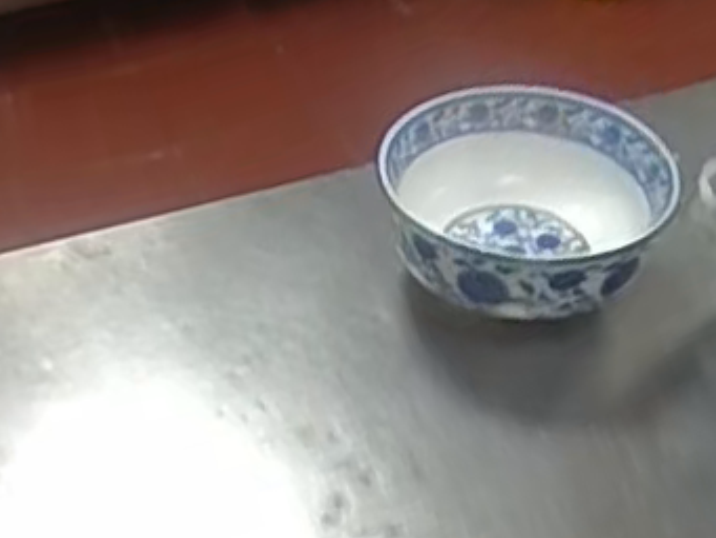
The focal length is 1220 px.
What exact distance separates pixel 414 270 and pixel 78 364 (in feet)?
0.659

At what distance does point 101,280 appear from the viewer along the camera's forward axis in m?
0.747

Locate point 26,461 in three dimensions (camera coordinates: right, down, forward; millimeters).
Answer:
(-178, 103, 642)

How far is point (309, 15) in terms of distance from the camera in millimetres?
2364

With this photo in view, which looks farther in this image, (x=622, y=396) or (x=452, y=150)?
(x=452, y=150)

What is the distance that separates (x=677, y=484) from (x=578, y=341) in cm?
10.7

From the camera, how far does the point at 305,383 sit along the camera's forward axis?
69.0cm

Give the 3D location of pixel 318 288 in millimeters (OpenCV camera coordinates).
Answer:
(-24, 12, 742)

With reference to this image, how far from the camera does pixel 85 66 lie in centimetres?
227.0

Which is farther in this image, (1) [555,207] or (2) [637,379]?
(1) [555,207]

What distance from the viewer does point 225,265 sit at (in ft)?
2.502

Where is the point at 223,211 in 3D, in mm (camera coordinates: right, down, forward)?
(-90, -38, 816)

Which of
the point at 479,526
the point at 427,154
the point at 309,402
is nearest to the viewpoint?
the point at 479,526

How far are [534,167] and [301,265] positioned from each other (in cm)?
15.9

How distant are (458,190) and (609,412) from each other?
0.177 metres

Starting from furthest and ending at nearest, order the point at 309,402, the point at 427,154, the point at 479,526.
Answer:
1. the point at 427,154
2. the point at 309,402
3. the point at 479,526

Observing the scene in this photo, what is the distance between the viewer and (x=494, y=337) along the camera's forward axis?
72.3 centimetres

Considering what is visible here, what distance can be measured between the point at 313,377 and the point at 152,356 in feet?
0.312

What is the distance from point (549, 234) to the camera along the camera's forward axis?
77.9 centimetres

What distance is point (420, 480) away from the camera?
2.078 feet

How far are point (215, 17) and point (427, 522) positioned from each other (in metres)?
1.807

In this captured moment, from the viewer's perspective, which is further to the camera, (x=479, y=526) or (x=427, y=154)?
(x=427, y=154)

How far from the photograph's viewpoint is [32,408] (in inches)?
26.34
